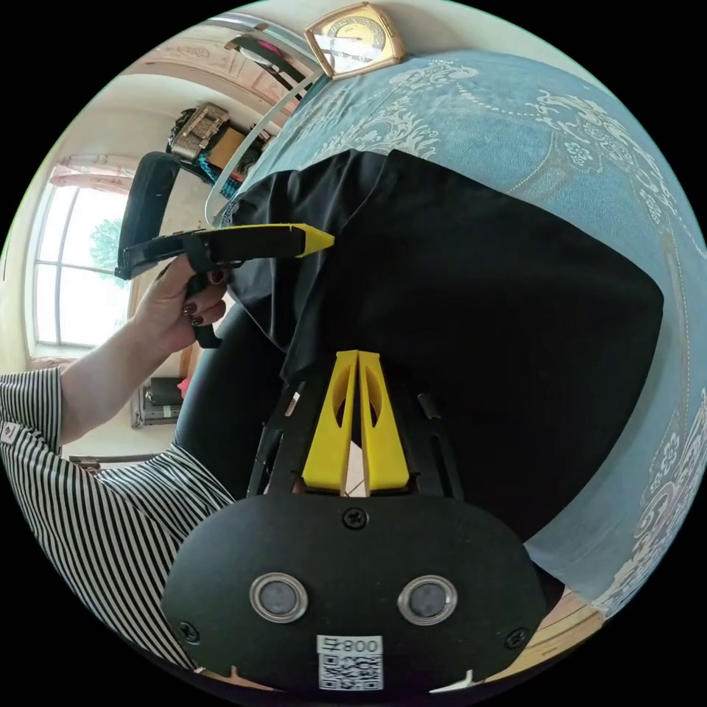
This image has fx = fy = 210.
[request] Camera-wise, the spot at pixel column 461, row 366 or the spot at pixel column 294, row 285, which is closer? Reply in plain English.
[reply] The nearer to the camera, of the spot at pixel column 461, row 366 and the spot at pixel column 294, row 285, is the spot at pixel column 461, row 366.
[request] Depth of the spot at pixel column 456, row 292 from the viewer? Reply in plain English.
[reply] Seen from the camera, the spot at pixel column 456, row 292 lies at a depth of 182mm.
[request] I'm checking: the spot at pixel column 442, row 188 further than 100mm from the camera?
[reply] yes
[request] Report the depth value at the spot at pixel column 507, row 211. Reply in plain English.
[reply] The picture puts the spot at pixel column 507, row 211 at a depth of 152mm.
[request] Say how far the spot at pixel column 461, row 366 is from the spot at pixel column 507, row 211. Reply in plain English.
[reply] Taking depth into account, the spot at pixel column 461, row 366 and the spot at pixel column 507, row 211 are 180mm apart.
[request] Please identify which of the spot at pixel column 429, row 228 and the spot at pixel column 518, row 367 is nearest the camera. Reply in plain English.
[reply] In this photo, of the spot at pixel column 429, row 228 and the spot at pixel column 518, row 367, the one closer to the camera is the spot at pixel column 518, row 367.
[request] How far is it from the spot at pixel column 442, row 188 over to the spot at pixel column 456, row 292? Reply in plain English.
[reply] The estimated distance from the spot at pixel column 456, row 292 to the spot at pixel column 442, row 188 is 146mm.
